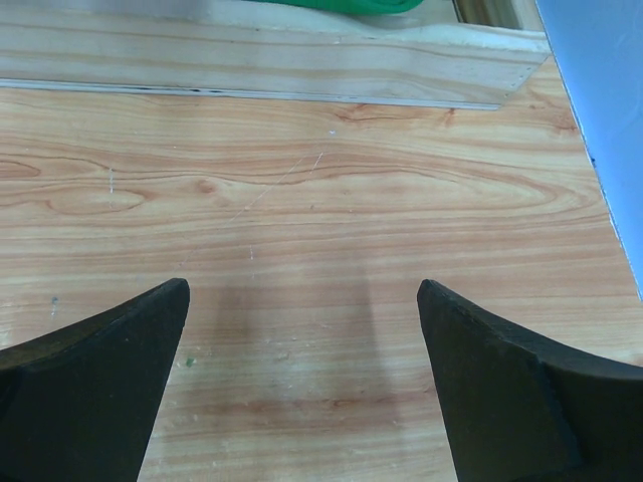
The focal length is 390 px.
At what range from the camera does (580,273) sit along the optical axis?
0.24m

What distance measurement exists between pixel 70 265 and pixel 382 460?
17.2 cm

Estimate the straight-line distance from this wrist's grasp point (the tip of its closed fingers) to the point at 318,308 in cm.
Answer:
5.3

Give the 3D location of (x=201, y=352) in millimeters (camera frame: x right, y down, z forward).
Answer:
(-54, 53, 181)

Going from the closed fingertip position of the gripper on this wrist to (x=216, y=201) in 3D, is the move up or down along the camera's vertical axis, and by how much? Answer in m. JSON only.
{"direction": "up", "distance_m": 0.039}

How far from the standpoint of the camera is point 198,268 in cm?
19.4

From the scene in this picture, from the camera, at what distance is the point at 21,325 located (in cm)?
16.9

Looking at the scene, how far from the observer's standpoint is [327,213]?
0.22m

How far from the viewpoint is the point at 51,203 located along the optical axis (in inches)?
7.46

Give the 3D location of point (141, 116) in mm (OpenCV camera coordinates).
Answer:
(-98, -67, 215)

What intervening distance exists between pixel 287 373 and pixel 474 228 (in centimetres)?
13.9

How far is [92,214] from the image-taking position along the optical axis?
19.2 centimetres

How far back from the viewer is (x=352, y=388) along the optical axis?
0.620 ft

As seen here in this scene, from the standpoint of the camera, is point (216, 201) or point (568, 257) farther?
point (568, 257)

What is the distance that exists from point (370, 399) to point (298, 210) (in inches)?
4.07

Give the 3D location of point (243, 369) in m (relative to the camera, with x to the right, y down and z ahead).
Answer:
(-0.035, 0.061, 0.182)

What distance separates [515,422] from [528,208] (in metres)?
0.20

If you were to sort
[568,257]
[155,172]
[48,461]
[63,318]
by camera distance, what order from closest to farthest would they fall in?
[48,461], [63,318], [155,172], [568,257]

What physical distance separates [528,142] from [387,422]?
20.9 cm

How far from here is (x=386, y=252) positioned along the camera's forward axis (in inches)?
8.56

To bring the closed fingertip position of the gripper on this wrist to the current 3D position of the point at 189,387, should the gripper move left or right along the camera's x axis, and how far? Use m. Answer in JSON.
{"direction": "left", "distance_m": 0.052}

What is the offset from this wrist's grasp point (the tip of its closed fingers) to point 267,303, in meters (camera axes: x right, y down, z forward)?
(-0.019, 0.013, 0.046)

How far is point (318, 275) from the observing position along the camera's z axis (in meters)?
0.20

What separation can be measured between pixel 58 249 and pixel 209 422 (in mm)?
107

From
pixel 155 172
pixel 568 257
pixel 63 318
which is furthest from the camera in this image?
pixel 568 257

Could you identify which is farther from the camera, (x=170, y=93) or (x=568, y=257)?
(x=568, y=257)

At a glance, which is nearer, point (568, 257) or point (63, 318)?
point (63, 318)
